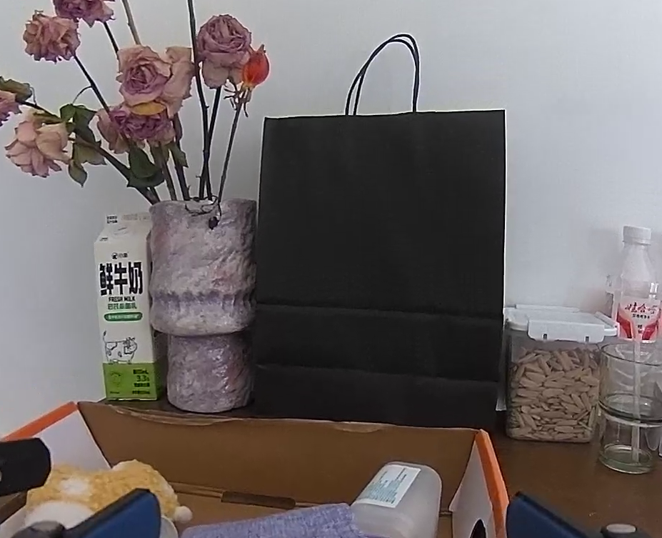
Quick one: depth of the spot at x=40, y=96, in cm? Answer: 74.6 centimeters.
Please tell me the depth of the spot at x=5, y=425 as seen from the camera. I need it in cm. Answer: 83.0 centimeters.
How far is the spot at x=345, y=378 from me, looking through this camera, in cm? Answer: 53.3 centimeters.
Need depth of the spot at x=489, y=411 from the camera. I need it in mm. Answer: 492 millimeters.
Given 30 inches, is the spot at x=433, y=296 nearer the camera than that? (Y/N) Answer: Y.
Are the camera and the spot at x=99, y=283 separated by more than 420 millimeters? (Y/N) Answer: Y.
